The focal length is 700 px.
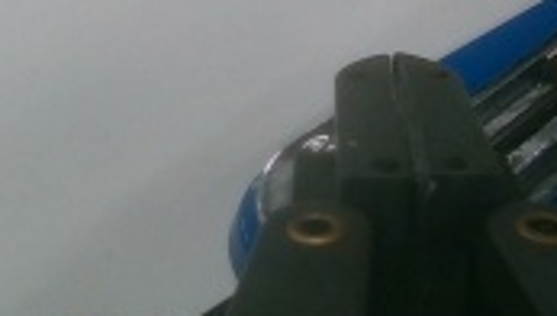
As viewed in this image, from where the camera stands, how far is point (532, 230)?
71 mm

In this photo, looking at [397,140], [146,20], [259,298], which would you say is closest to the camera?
[259,298]

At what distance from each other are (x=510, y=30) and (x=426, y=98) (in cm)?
6.9

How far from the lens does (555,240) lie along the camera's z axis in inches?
2.72

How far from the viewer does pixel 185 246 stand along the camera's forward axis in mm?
134

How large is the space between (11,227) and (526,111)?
96 millimetres

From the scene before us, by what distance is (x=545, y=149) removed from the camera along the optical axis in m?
0.098

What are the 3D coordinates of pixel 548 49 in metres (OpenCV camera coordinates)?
(0.051, -0.020, 0.126)

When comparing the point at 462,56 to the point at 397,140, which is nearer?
the point at 397,140

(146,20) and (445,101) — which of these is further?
(146,20)

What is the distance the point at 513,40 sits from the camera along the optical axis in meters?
0.148

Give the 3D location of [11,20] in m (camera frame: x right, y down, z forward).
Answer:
(-0.064, -0.033, 0.169)

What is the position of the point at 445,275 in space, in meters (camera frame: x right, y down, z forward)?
(0.019, 0.013, 0.081)

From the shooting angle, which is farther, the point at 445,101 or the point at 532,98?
the point at 532,98

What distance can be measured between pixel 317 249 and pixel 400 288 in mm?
16

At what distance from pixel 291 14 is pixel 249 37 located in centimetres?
1.3

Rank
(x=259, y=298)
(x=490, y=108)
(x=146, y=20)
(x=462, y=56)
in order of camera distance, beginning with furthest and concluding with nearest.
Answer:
(x=146, y=20), (x=462, y=56), (x=490, y=108), (x=259, y=298)

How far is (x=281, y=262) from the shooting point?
0.070 m

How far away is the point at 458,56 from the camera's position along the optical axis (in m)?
0.143

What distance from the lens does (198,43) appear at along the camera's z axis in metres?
0.165

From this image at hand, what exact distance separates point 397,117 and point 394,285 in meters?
0.021

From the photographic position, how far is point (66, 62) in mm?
161

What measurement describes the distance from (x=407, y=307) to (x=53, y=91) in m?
0.103
